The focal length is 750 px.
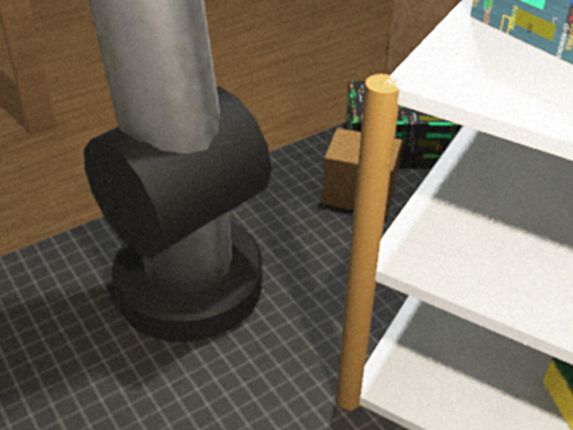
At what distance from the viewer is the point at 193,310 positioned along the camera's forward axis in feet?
2.135

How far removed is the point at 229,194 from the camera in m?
0.604

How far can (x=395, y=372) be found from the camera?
2.083ft

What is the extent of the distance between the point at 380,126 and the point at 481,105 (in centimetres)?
5.9

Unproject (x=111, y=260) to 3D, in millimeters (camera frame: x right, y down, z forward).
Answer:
(-173, 45, 744)

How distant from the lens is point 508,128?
15.69 inches

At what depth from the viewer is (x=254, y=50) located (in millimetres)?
2595

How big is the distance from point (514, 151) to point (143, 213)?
12.23 inches

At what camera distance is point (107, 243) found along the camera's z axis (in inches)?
30.00

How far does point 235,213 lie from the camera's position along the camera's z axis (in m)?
0.798

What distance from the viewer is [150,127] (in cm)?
55.6

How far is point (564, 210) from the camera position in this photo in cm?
56.8

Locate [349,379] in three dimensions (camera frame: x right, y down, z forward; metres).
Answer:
(0.050, 0.129, 0.593)

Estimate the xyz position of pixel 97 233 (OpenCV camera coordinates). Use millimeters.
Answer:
(-194, 19, 772)
